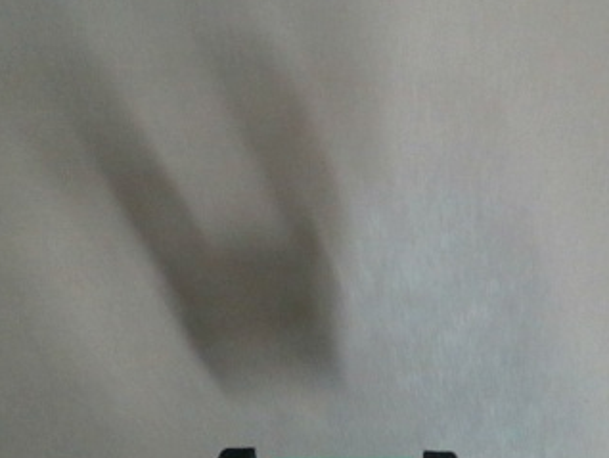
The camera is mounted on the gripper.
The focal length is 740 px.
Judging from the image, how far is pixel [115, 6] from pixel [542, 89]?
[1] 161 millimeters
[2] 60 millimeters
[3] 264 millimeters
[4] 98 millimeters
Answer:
[4]
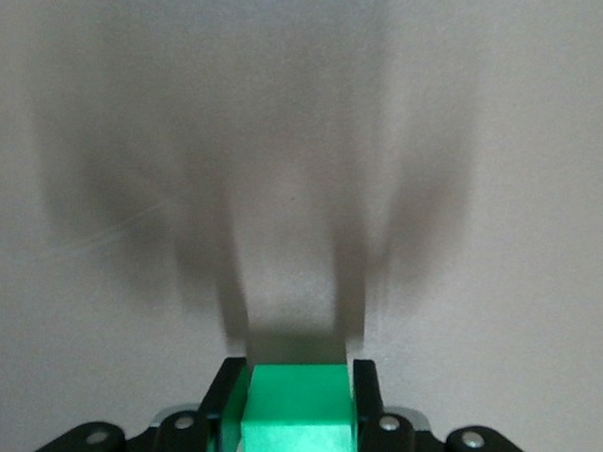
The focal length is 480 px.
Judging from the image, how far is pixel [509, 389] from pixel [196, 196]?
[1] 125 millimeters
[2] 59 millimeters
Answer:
[1]
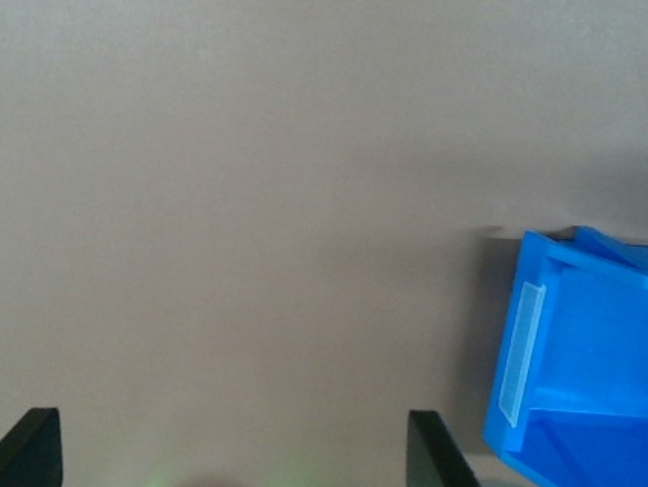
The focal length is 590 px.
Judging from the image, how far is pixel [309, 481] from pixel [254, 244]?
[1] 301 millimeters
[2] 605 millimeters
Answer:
[1]
